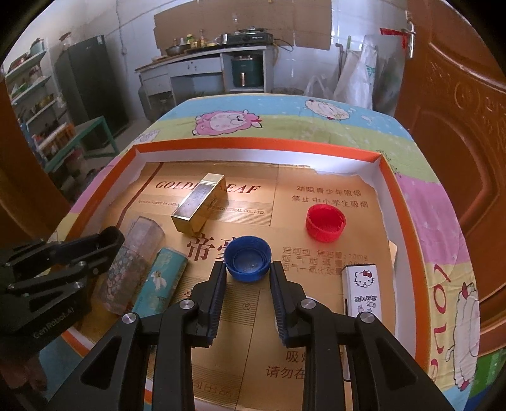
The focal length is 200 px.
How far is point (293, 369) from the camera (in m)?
0.090
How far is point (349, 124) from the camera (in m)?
0.282
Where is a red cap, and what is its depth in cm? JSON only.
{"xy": [325, 221], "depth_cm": 14.5}
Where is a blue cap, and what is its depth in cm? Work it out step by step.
Location: (248, 254)
Edges: (247, 236), (247, 282)
Apparent span = 282 - 236 = 46 px
Physical span: about 3.0 cm
Distance = focal length * physical span / apparent span = 200 * 3.0 / 46 = 13.0 cm
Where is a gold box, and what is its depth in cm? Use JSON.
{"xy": [192, 213], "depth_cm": 13.9}
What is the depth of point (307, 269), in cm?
12.8
